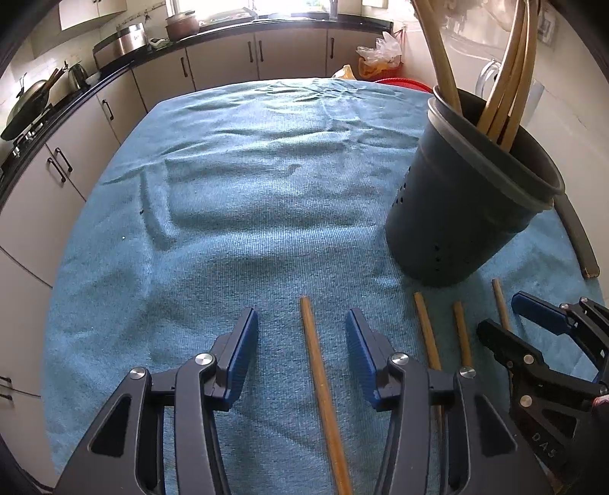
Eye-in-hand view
The distance between the lens and the surface at x=259, y=94 is 277 millimeters.
The picture puts the surface at x=218, y=237 at a depth of 152 millimeters.
The distance from the camera to the surface at x=115, y=302 comes out to 124 millimeters.
The surface at x=150, y=333 sits 117 millimeters from the camera.
The range from the camera to the surface at x=197, y=251 is 146 millimeters.
Taking depth into account, the surface at x=339, y=75 and the surface at x=259, y=94 are 428 millimeters apart.
Along the camera's viewing axis, the surface at x=450, y=237 is 98 millimeters out.
